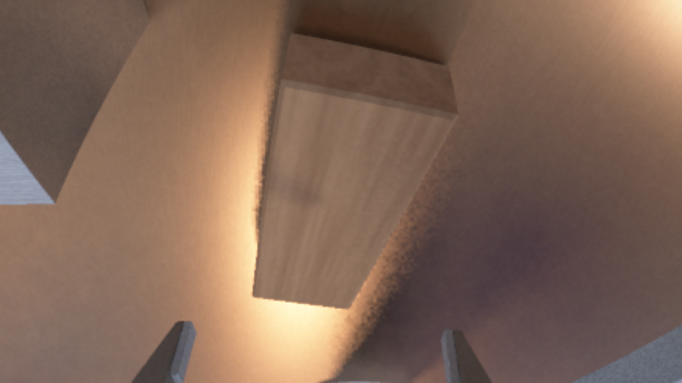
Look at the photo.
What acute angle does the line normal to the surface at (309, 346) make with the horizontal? 90 deg
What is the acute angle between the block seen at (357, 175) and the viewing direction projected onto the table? 11 deg
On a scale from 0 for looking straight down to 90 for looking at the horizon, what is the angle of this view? 52 deg
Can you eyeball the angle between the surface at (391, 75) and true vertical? 0 deg
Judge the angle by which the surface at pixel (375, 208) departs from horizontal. 0 deg
